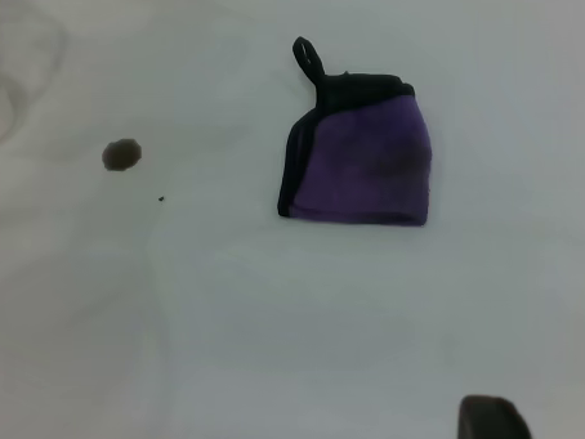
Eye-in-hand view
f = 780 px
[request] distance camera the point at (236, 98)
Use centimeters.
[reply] 63.8
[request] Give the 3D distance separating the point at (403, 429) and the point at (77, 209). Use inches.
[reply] 11.4
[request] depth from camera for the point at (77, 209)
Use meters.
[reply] 0.592
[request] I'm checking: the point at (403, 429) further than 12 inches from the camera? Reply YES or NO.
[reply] YES
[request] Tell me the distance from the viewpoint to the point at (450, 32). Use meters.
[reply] 0.654
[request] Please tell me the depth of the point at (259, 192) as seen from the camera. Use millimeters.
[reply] 585
